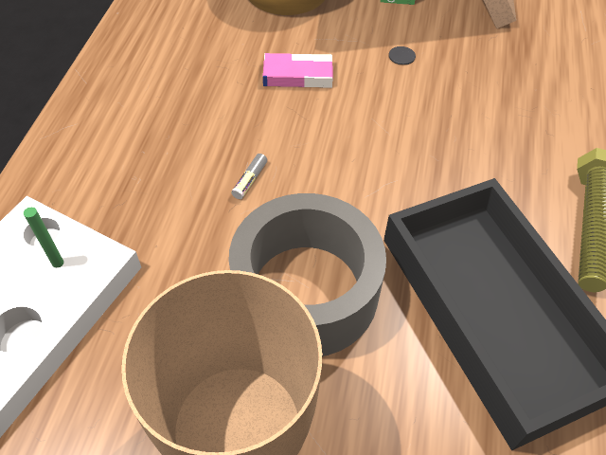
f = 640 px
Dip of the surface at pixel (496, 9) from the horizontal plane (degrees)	90
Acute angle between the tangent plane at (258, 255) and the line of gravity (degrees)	0
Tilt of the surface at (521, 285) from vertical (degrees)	90
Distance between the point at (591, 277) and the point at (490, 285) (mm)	68
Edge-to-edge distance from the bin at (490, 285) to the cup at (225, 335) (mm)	107
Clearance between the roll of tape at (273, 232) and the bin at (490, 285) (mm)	20
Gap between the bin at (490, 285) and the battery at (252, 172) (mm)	115
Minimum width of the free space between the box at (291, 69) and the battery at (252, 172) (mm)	90
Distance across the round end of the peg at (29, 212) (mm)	8
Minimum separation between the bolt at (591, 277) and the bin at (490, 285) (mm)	14
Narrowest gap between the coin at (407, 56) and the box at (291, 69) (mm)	57
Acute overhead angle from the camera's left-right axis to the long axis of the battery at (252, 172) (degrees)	65
